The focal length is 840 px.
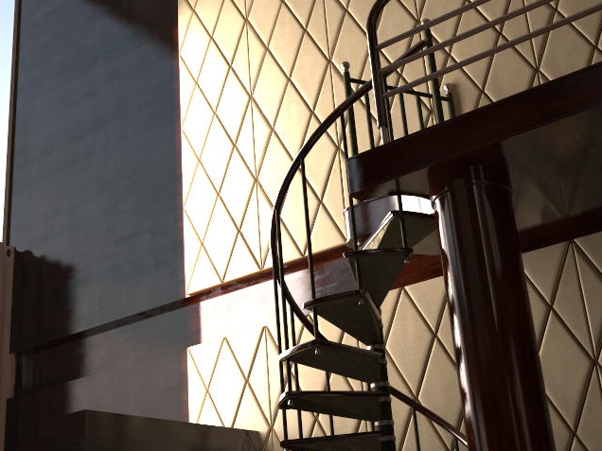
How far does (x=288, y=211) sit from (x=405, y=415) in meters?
1.44

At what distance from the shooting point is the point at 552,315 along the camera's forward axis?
12.6ft

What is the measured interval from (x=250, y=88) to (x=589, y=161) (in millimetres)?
2689

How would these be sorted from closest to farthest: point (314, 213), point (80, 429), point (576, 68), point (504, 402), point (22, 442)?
1. point (504, 402)
2. point (80, 429)
3. point (576, 68)
4. point (314, 213)
5. point (22, 442)

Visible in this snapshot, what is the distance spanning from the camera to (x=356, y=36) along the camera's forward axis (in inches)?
198

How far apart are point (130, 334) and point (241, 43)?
2.05 meters

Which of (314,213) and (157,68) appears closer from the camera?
(314,213)

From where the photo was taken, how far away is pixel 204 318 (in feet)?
17.2

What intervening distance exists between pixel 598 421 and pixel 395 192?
53.4 inches

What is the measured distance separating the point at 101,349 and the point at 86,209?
3.45 feet

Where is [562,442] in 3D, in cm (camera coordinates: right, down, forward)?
(116, 96, 363)

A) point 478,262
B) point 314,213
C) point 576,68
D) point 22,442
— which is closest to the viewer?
point 478,262

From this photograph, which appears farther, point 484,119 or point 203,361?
point 203,361

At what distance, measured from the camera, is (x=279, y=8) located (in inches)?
216

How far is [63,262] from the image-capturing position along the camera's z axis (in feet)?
20.0

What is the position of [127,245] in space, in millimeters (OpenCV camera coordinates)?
(-1174, 137, 5743)

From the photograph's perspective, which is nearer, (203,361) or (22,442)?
(203,361)

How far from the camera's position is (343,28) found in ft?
16.7

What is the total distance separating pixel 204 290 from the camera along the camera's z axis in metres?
5.20

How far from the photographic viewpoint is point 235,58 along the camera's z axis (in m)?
5.59

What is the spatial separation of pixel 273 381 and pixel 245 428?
312 mm

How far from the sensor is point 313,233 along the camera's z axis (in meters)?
4.79

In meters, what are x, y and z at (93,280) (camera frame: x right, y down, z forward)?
(-1.43, 0.38, 5.85)
